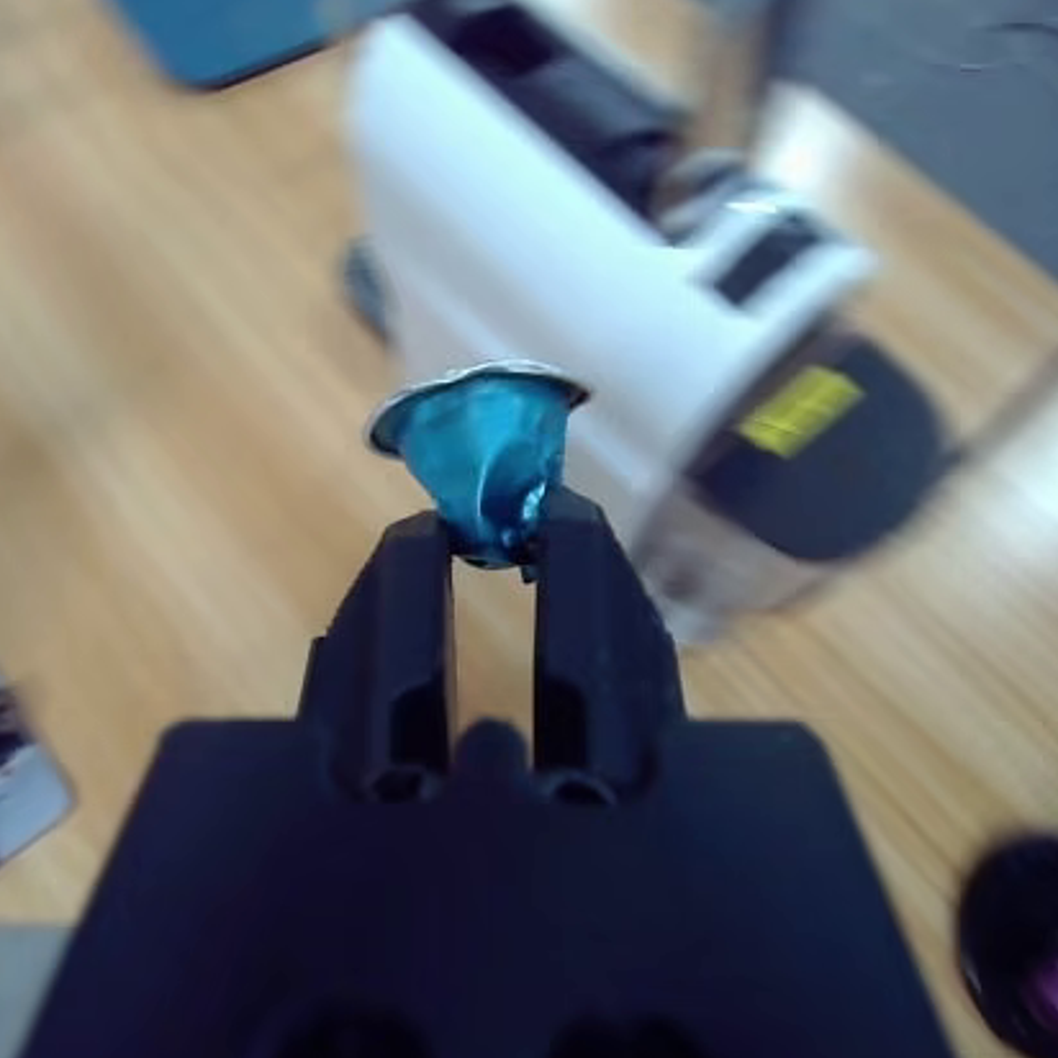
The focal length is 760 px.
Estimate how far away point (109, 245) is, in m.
0.500
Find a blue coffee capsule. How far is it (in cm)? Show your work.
Position in the image: (484, 453)
Edge pixels: (377, 414), (559, 484)
Size in pixels = sqrt((559 - 377)^2 + (484 - 414)^2) = 195 px
Actual size ≈ 3.1 cm
Depth = focal length * actual size / size in pixels = 760 * 3.1 / 195 = 12.1 cm
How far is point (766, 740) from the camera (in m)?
0.061
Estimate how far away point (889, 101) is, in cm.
164.7
